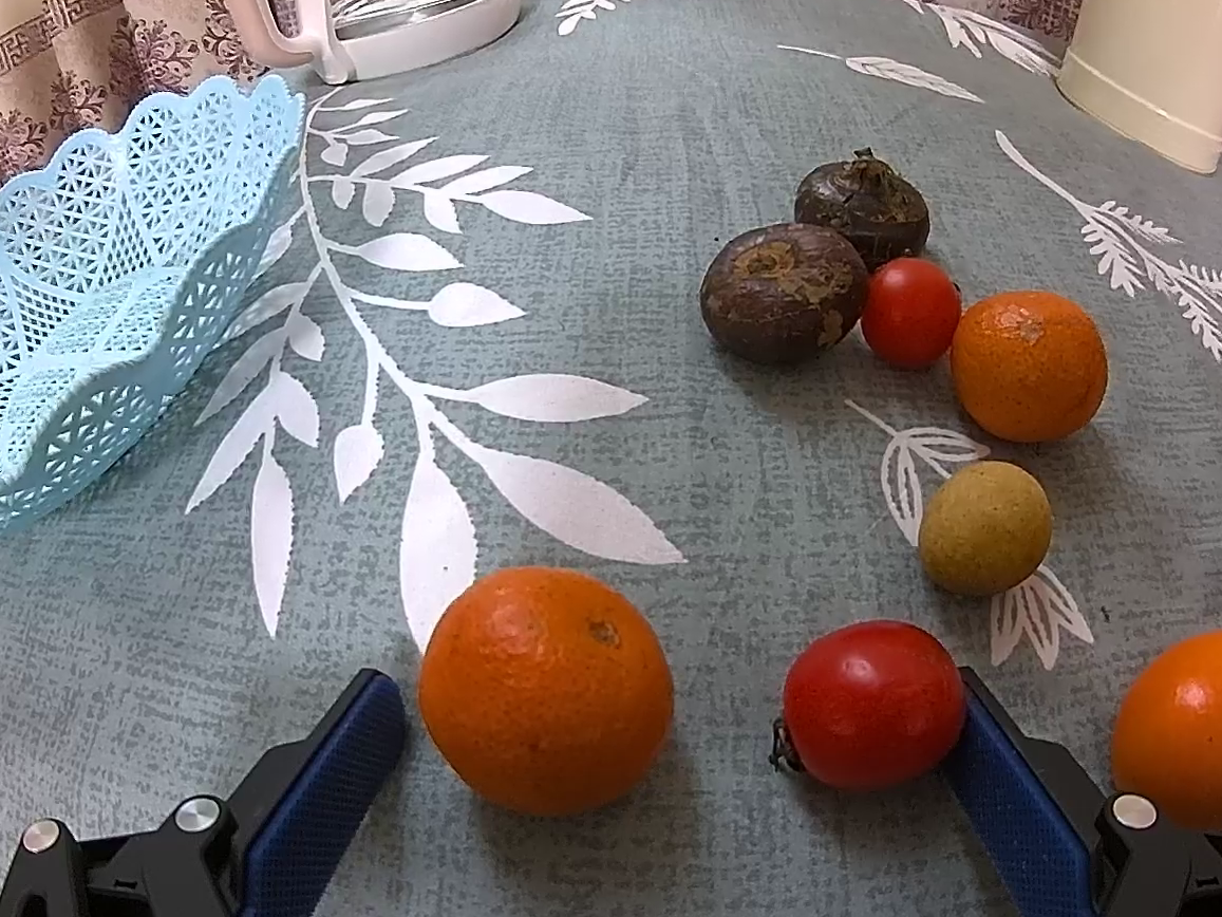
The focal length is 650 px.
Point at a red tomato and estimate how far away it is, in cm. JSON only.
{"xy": [876, 700], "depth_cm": 8.8}
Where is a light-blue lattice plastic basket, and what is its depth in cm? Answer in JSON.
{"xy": [153, 219], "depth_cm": 19.2}
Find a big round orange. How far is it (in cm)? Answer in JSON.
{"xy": [547, 681], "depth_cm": 8.4}
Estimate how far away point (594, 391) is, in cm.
15.3
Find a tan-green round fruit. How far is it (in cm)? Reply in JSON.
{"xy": [987, 529], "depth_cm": 10.9}
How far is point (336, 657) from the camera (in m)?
0.12
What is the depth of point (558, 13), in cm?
34.7
